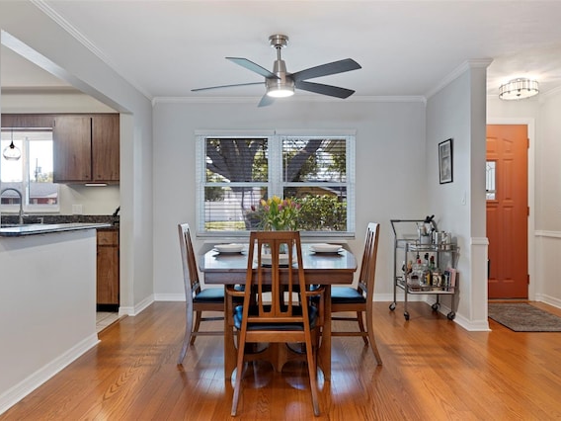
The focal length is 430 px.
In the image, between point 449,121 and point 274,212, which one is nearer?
point 274,212

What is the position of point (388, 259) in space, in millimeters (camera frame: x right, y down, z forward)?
(1273, 576, 5130)

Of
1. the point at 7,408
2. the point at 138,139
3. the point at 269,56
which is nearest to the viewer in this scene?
the point at 7,408

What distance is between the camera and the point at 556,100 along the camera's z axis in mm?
4873

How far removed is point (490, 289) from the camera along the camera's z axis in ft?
17.2

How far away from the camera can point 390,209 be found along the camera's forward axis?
16.8ft

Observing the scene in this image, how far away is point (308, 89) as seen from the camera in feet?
10.8

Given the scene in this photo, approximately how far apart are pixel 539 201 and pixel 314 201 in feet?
8.69

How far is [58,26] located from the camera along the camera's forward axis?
2935 millimetres

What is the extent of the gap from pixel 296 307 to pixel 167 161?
3.07m

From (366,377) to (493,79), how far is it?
3.36 metres

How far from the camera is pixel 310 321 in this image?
257cm

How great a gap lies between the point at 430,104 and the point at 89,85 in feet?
11.8

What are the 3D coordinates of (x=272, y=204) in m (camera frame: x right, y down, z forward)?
(-0.05, -0.04, 2.82)

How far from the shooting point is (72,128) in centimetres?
468

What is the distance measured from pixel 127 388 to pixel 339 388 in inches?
49.9

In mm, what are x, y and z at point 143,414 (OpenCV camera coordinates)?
(-720, 1073, 2282)

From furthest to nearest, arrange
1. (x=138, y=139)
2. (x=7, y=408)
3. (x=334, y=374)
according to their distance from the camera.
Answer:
(x=138, y=139), (x=334, y=374), (x=7, y=408)

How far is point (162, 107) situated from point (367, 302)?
3439 mm

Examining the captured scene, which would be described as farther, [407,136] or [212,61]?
[407,136]

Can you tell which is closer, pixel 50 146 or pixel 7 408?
pixel 7 408

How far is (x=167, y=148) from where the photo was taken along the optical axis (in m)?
5.13

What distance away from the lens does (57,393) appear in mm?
2530
